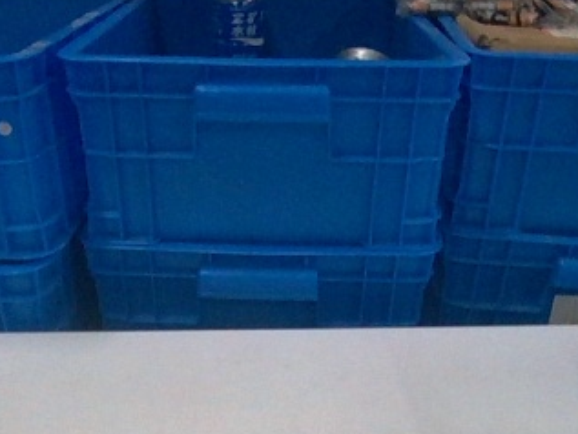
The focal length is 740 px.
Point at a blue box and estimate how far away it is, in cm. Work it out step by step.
Pixel: (298, 144)
Edges: (81, 116), (447, 116)
Size in the image = 447 - 81 = 366 px
True size: about 28.8 cm
Distance = focal length * true size / size in the image = 740 * 28.8 / 366 = 58.2 cm
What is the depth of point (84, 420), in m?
0.51
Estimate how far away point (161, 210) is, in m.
0.62
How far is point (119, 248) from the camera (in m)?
0.64
